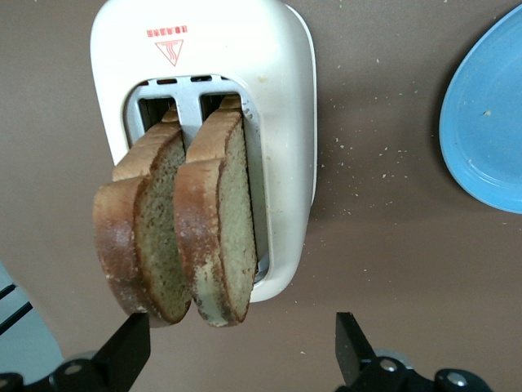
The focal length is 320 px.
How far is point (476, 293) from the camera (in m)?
0.38
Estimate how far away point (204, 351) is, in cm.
53.0
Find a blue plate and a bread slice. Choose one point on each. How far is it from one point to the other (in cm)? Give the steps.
Blue plate: pixel (481, 118), depth ≈ 29.7 cm
Bread slice: pixel (213, 220), depth ≈ 13.1 cm
Gap in the image plane ≈ 24.3 cm
Depth gap = 29.7 - 13.1 = 16.6 cm
Distance = sqrt(gap in the image plane^2 + depth gap^2) = sqrt(24.3^2 + 16.6^2) = 29.4 cm
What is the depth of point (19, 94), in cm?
39.1
